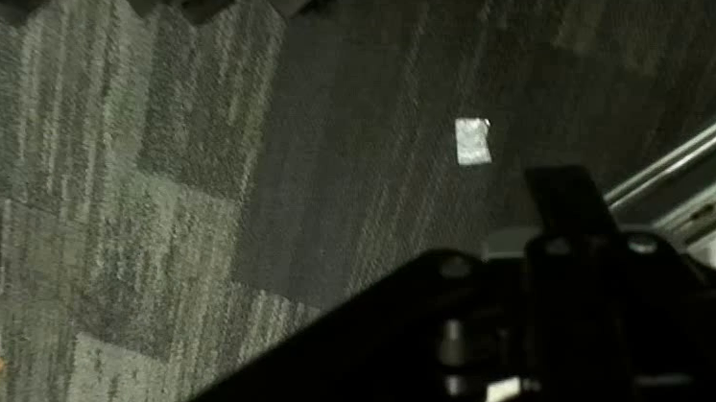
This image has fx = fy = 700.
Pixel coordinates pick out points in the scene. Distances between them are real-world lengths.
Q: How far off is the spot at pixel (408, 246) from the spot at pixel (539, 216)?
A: 1.132 metres.
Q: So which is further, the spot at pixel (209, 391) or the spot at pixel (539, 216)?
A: The spot at pixel (539, 216).
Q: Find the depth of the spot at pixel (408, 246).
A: 1.272 metres.
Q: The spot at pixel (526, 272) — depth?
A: 0.118 metres.
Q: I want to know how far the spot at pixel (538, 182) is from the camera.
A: 0.159 metres.
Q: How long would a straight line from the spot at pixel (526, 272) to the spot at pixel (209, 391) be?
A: 0.054 metres.
